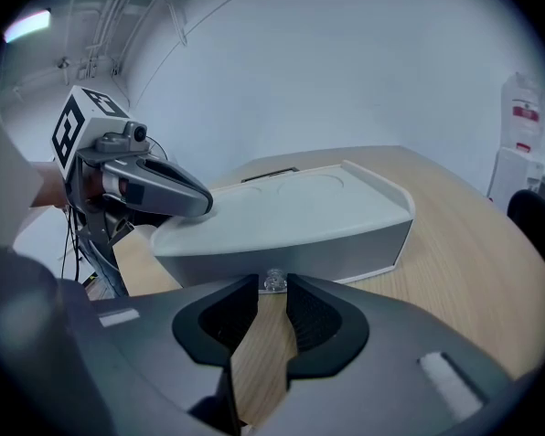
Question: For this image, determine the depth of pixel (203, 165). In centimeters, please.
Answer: ~127.7 centimeters

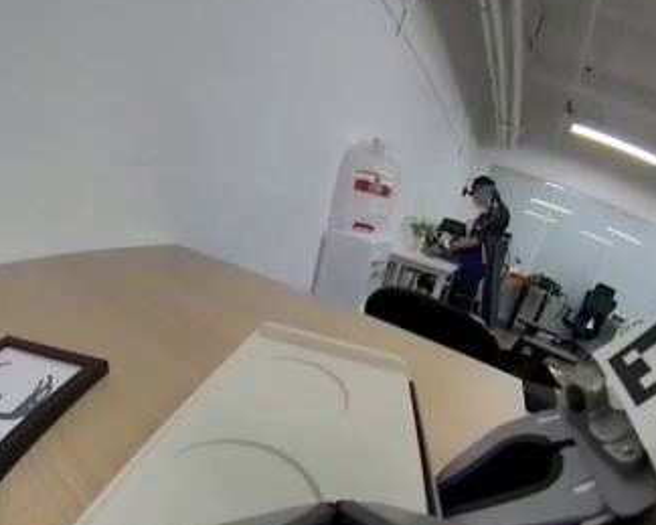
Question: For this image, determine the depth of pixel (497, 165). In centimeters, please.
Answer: ~410.5 centimeters

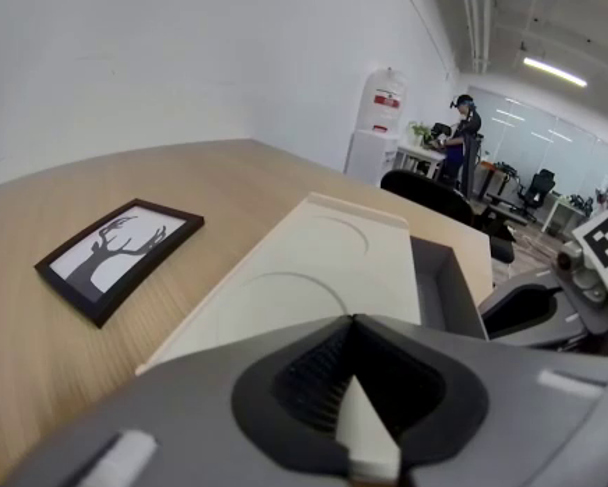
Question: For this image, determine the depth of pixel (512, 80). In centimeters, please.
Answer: ~190.5 centimeters

